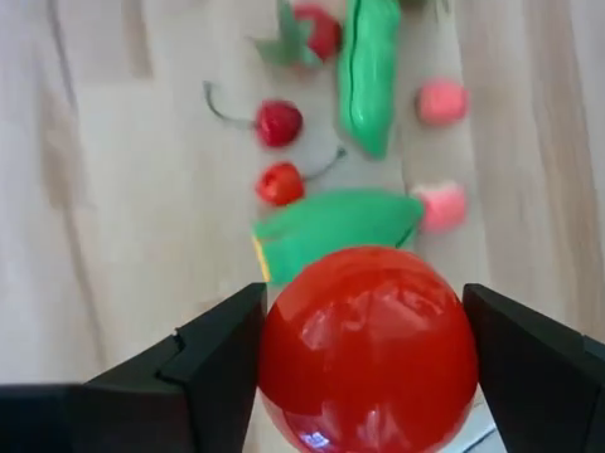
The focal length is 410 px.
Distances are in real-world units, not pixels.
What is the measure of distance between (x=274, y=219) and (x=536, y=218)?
16.6cm

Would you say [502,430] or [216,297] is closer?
[502,430]

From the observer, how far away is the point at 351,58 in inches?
8.49

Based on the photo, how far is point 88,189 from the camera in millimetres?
227

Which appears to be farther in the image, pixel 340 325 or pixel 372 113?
pixel 372 113

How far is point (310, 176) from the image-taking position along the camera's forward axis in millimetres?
236

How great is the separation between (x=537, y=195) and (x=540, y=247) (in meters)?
0.033

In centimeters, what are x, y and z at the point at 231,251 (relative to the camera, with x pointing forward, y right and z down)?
(23.3, -4.0, 1.4)

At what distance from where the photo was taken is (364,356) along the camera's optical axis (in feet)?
0.265

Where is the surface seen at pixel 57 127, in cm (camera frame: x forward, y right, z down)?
(22.5, -13.0, -5.3)

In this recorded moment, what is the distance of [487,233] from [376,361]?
0.632 ft

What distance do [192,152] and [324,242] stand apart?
94 millimetres

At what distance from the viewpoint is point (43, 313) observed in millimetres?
226

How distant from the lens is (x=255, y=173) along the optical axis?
233mm

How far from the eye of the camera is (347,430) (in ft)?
0.265

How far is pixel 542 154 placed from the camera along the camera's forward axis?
0.246 m

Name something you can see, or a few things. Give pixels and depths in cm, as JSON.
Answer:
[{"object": "red round toy fruit", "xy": [367, 346], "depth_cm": 8.1}, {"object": "ball", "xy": [285, 352], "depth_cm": 8.6}]

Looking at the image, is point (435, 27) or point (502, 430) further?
point (435, 27)
